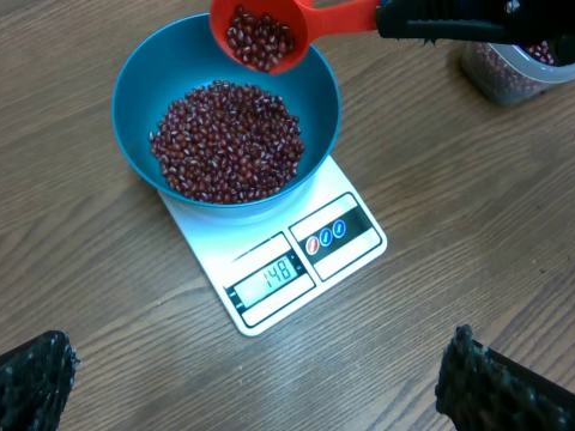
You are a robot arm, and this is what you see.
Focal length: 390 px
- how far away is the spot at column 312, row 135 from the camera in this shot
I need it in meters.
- About 0.333 meters.
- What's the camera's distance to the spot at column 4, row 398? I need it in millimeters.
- About 68 millimeters.
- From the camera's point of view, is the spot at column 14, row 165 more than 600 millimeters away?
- No.
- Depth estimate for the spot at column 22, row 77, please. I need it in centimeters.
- About 38.9 centimeters.
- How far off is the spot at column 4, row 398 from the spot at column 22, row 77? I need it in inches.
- About 17.0 inches.
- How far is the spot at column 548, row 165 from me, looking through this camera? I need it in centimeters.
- About 41.4 centimeters.
